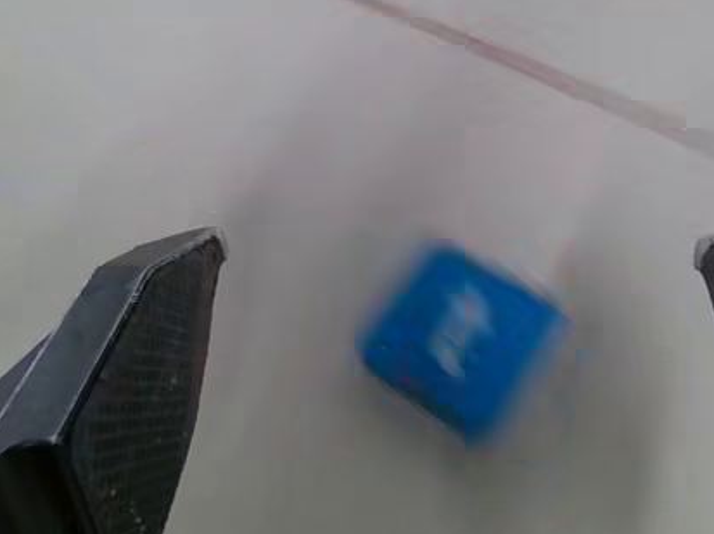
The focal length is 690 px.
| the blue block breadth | 1 inch |
